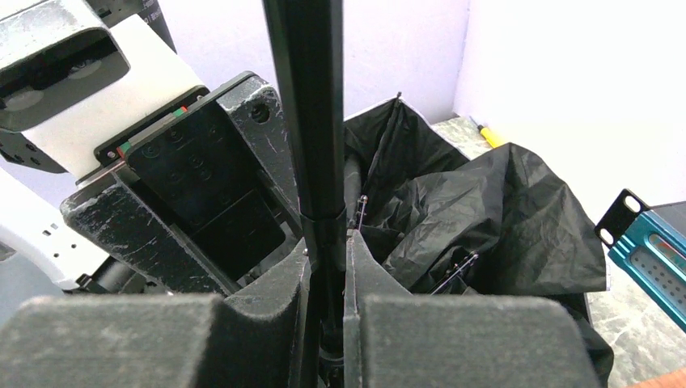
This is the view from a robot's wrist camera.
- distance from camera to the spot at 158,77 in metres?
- ~0.13 m
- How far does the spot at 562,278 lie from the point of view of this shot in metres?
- ~0.26 m
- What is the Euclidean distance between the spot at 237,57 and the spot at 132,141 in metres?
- ~0.57 m
